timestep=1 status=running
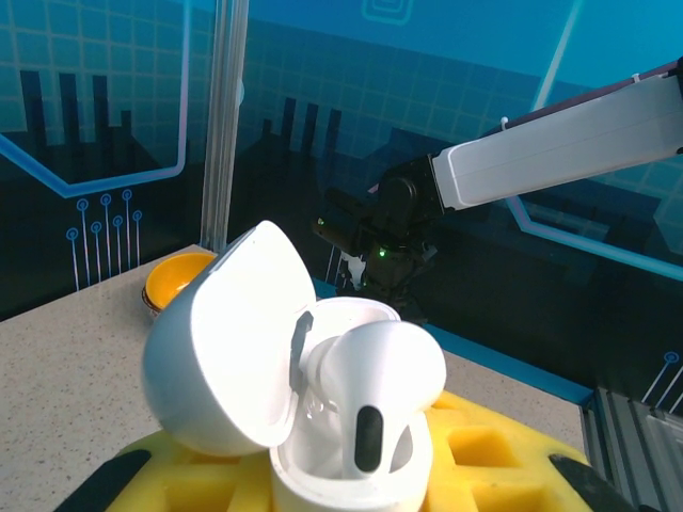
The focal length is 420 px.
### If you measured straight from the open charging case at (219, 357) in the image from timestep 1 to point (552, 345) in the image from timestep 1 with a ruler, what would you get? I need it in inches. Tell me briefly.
27.4 inches

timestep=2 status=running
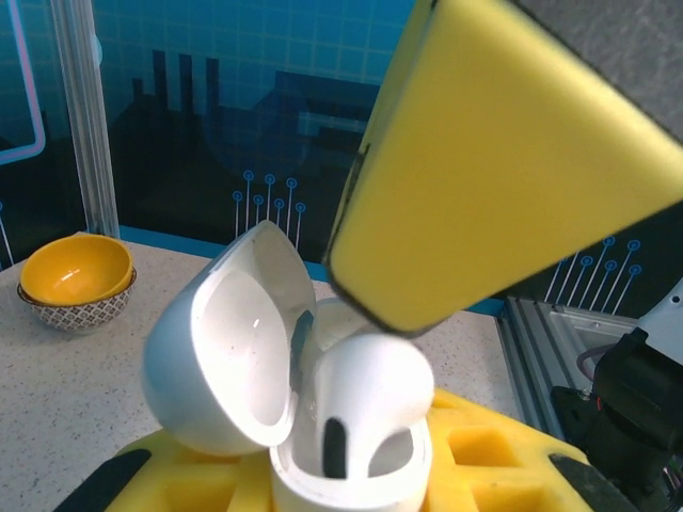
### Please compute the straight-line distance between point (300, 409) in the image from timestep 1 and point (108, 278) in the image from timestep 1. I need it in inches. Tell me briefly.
Approximately 26.7 inches.

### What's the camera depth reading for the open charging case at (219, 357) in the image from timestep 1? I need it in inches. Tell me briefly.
The depth is 2.2 inches.

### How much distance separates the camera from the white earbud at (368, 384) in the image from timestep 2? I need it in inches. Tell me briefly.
Maybe 2.0 inches.

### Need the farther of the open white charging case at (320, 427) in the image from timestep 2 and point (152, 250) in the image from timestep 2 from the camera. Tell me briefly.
Point (152, 250) in the image from timestep 2.

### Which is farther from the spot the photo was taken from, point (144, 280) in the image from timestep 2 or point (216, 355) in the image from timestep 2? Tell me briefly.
point (144, 280) in the image from timestep 2

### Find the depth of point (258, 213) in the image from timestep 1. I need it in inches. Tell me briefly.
I'd say 31.5 inches.

